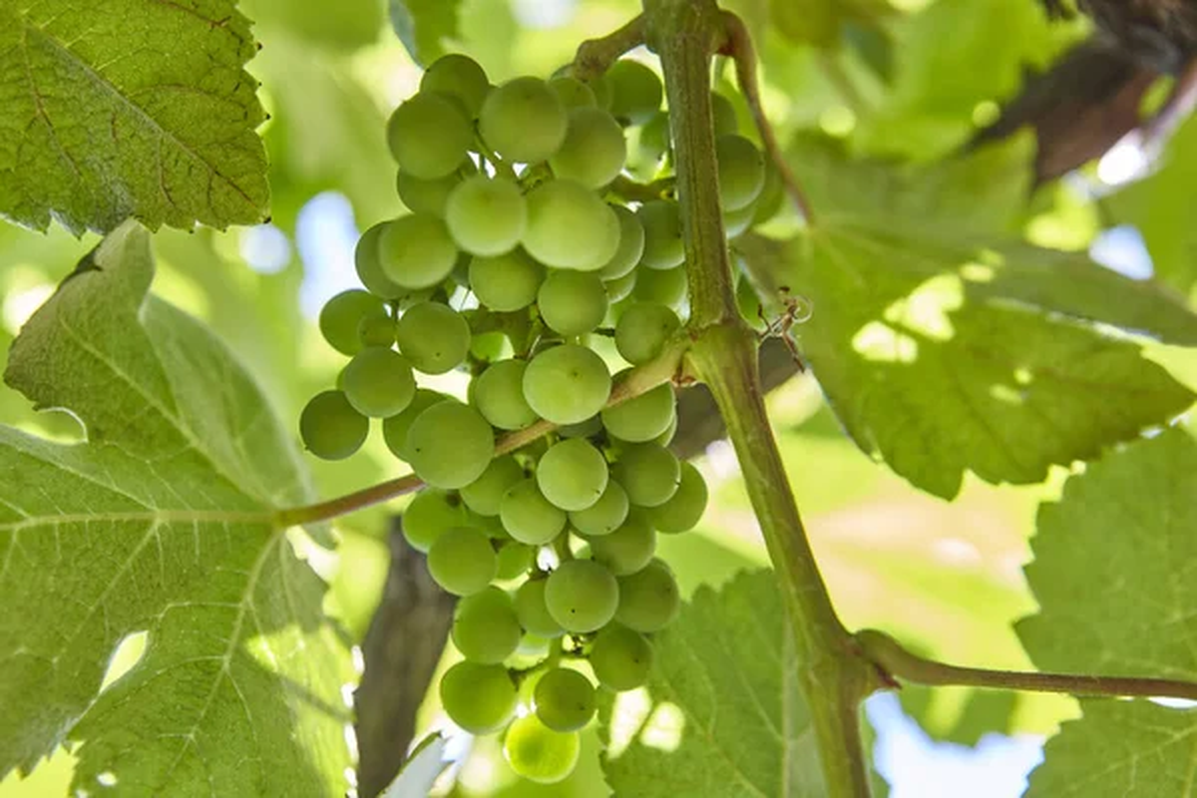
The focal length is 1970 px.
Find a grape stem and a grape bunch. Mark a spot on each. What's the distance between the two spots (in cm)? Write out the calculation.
Grape stem: pixel (503, 443), depth ≈ 37.9 cm
Grape bunch: pixel (533, 350), depth ≈ 37.9 cm
Offset across the image ≈ 1.9 cm
Depth offset = 37.9 - 37.9 = 0.0 cm
Distance = sqrt(offset across the image^2 + depth offset^2) = sqrt(1.9^2 + 0.0^2) = 1.9 cm
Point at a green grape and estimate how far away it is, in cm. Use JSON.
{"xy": [569, 226], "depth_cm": 35.3}
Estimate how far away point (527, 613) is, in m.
0.40
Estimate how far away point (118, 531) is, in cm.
38.7
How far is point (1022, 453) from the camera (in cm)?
46.9
